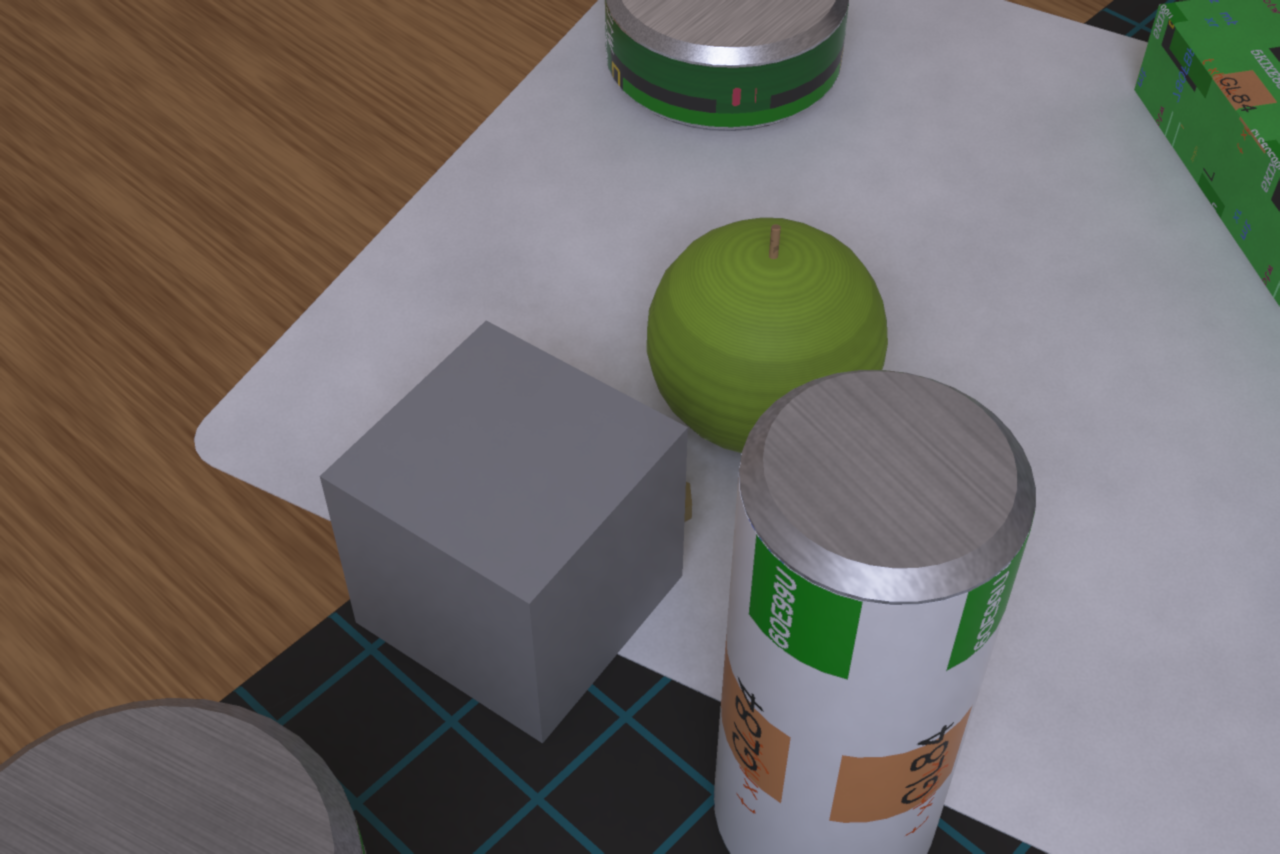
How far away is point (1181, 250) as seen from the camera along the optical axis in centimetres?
51.0

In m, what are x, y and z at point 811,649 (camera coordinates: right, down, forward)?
(0.031, 0.040, 0.285)

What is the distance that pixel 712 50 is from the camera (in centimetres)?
52.3

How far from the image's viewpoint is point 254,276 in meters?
1.593

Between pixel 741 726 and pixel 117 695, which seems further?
pixel 117 695

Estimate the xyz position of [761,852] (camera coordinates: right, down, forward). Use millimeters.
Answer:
(27, 95, 354)

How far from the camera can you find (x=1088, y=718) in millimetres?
400

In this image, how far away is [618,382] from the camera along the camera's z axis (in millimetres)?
473

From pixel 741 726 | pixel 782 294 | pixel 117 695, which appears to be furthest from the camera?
pixel 117 695

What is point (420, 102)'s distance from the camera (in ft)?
5.815

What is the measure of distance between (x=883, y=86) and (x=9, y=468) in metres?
1.101

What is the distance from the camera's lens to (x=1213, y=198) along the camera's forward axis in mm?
521

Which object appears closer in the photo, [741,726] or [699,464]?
[741,726]

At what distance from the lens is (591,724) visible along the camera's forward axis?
1.309 ft

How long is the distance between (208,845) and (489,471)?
0.131 m

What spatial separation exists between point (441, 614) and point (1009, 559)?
0.157 metres
